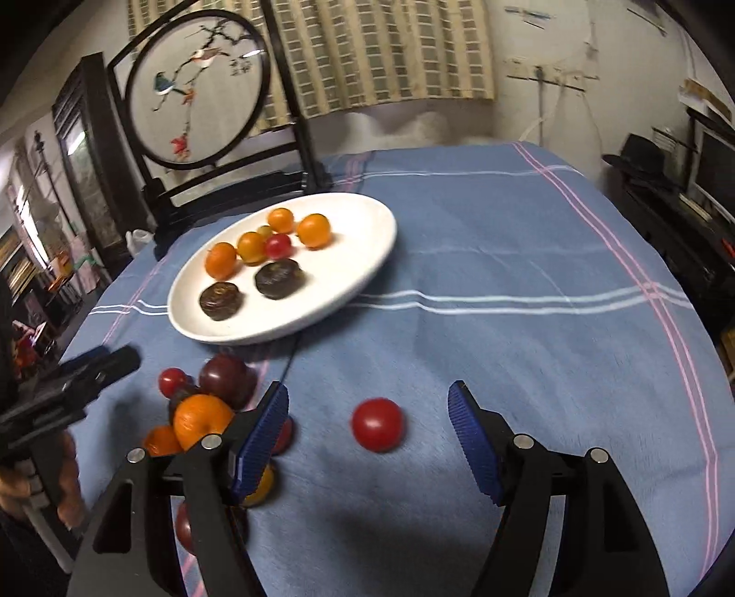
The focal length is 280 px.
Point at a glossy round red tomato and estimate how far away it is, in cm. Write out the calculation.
Location: (379, 417)
Edge pixels: (351, 424), (404, 424)
Apparent span = 404 - 351 = 53 px
True span ≈ 2.8 cm
Distance from the camera = focal length * true span / apparent span = 280 * 2.8 / 53 = 14.8 cm
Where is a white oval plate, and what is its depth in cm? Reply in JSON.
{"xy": [338, 270], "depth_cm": 26.7}
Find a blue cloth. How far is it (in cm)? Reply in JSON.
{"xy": [514, 284], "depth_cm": 21.8}
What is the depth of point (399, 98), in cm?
74.6
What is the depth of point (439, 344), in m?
0.193
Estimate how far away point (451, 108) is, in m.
0.796
